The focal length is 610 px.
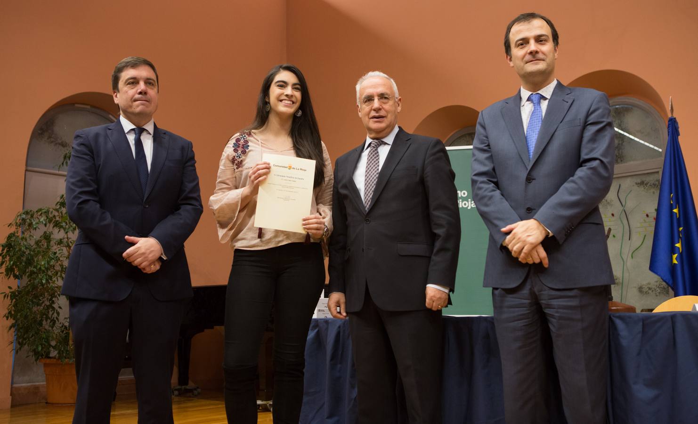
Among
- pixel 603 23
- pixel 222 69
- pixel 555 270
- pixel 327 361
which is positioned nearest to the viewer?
pixel 555 270

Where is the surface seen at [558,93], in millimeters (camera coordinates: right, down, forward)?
(745, -423, 2174)

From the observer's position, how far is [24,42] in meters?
5.50

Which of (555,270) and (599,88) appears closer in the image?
(555,270)

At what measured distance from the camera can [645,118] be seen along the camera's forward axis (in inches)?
216

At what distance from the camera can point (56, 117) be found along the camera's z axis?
5.99 meters

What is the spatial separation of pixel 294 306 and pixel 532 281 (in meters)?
0.86

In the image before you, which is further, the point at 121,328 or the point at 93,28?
the point at 93,28

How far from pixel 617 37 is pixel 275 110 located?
3901mm

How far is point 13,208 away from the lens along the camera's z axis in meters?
5.41

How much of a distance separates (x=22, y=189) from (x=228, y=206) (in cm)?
394

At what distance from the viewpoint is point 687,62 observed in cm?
483

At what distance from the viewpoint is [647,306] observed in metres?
5.38

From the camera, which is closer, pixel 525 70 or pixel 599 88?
pixel 525 70

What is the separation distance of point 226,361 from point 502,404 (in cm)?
109

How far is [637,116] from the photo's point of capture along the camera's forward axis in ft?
18.2

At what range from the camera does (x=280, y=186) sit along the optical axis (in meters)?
2.32

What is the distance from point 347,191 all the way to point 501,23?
13.6 ft

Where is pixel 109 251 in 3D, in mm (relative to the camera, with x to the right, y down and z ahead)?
(-835, 137, 2127)

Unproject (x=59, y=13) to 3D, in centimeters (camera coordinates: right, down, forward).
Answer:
(-273, -187, 576)

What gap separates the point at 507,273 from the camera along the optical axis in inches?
80.3

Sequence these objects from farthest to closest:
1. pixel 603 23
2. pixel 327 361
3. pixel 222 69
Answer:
pixel 222 69, pixel 603 23, pixel 327 361

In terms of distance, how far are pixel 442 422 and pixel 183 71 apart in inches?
213
